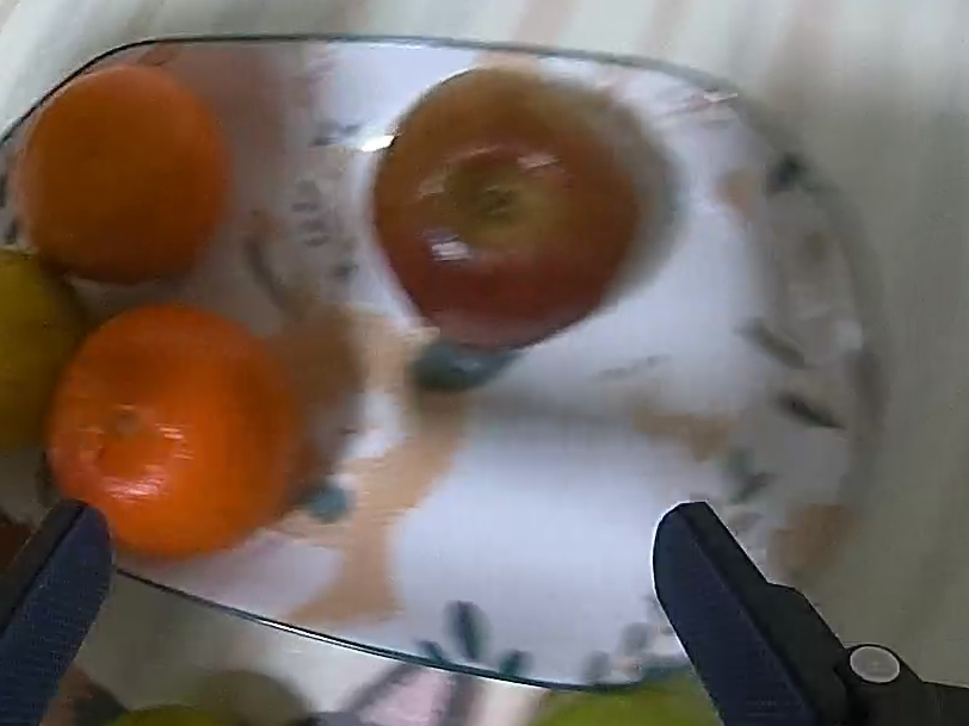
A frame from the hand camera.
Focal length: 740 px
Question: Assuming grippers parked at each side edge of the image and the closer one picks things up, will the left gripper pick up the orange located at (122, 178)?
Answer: Yes.

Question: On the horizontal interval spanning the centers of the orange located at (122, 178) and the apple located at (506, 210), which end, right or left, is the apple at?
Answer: Right.

